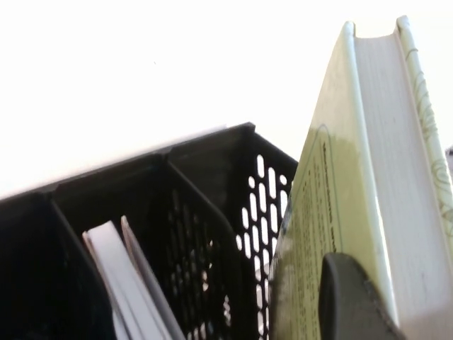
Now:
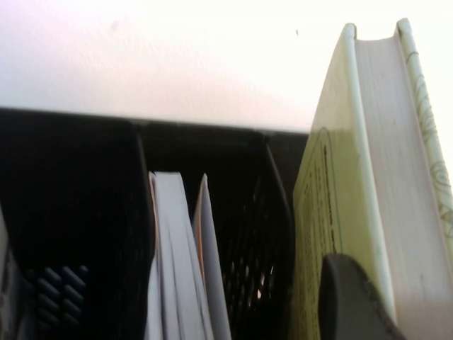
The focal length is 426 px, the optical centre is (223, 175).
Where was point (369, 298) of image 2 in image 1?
on the gripper
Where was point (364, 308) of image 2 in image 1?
on the gripper
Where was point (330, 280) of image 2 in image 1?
on the gripper
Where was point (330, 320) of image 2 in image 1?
on the gripper
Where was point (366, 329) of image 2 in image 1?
on the gripper
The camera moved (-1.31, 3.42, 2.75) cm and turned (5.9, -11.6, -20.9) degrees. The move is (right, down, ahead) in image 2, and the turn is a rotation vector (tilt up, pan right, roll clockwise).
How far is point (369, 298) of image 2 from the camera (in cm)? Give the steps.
In image 1: it moves with the camera, so can't triangulate
Estimated depth ~ 8.5 cm
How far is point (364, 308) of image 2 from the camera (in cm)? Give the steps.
In image 1: it moves with the camera, so can't triangulate
Estimated depth ~ 8.1 cm
